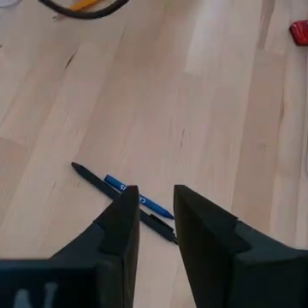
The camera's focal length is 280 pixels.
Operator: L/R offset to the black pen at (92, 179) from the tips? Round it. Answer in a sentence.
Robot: Compared with the fingertips, the black pen at (92, 179) sits off to the side by 6cm to the left.
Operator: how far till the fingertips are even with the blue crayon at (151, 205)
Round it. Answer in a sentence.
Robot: The remaining forward travel before the fingers are even with the blue crayon at (151, 205) is 17cm.
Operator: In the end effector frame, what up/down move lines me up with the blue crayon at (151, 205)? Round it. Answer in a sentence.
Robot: The gripper's vertical error to the blue crayon at (151, 205), expressed in its own frame, is 11cm down.
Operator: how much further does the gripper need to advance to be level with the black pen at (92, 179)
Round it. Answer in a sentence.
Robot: Moving straight along its axis, the tool tip reaches the level of the black pen at (92, 179) after 18cm.
